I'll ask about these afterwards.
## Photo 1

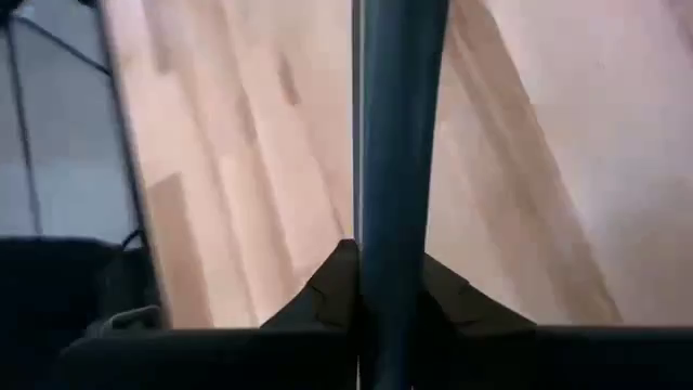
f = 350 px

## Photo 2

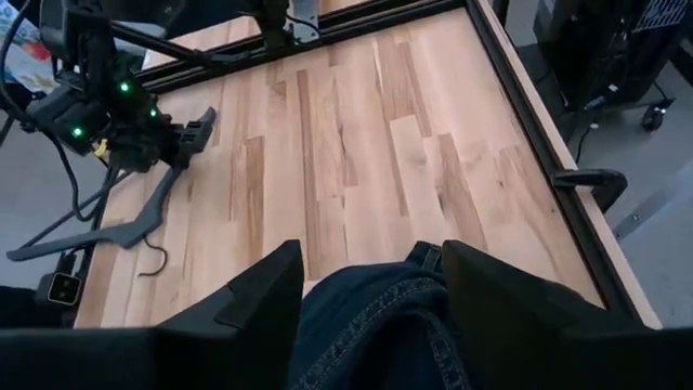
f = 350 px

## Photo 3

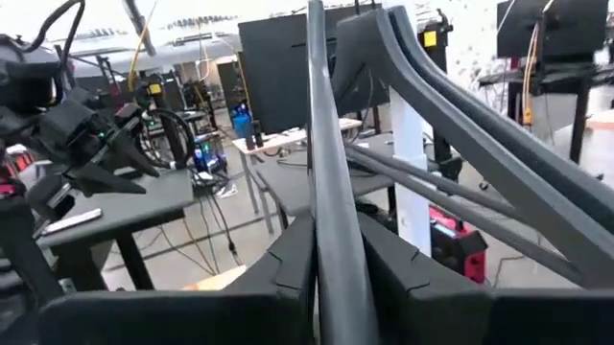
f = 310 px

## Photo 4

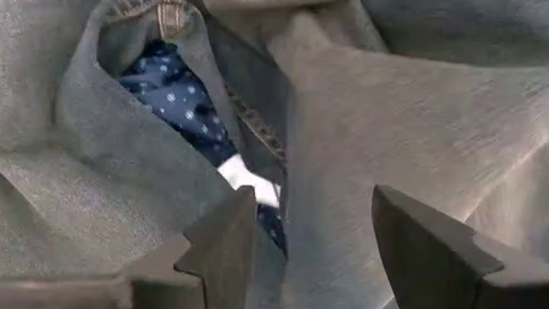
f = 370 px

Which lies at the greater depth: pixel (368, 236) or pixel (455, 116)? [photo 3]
pixel (455, 116)
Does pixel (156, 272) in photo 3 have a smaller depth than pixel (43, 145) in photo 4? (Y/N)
N
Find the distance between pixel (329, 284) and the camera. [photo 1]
7.3 cm
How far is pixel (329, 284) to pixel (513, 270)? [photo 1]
14.9 cm
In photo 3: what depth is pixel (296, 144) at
249.5 cm
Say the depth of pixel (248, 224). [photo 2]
54.7 cm
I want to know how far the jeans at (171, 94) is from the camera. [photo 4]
23.6 cm
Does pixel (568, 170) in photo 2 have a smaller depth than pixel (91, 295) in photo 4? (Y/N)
N
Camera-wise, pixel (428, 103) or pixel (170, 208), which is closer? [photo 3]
pixel (428, 103)
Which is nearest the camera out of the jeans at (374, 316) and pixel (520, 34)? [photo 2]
the jeans at (374, 316)
